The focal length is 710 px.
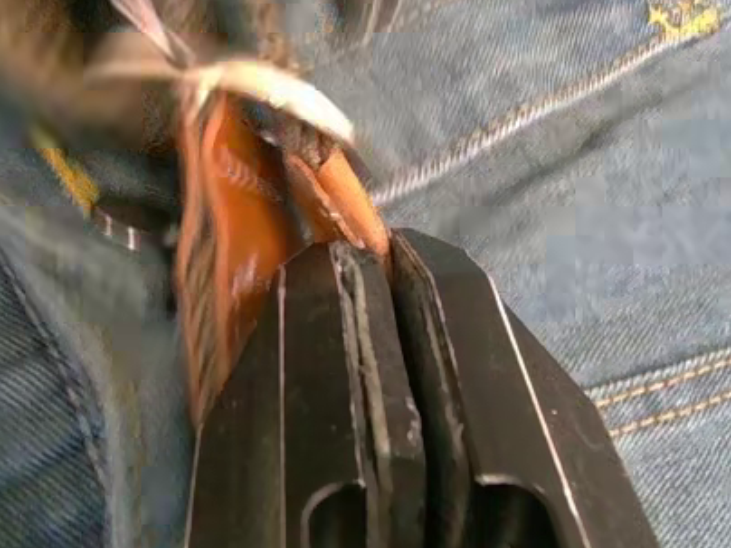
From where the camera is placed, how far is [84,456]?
109 millimetres

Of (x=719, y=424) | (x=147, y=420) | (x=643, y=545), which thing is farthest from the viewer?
(x=719, y=424)

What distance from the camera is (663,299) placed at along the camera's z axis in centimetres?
15.5

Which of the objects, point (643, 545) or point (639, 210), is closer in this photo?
point (643, 545)

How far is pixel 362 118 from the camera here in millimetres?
149

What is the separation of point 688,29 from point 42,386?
17.4 cm

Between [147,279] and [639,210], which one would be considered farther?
[639,210]

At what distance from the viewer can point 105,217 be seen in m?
0.117

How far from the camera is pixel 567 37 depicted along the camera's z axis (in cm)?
17.2

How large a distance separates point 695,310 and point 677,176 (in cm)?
3.2

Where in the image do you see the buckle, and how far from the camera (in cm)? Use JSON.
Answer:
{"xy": [259, 82], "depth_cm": 9.5}

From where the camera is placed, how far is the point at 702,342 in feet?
0.508

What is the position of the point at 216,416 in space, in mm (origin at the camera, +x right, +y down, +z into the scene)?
(-14, 13, 64)

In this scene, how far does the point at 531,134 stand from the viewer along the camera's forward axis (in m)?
0.159

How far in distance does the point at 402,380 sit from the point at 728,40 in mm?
170

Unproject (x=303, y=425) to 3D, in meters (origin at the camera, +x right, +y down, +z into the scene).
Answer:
(-0.005, 0.013, 0.062)

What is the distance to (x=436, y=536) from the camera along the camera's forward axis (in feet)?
0.211
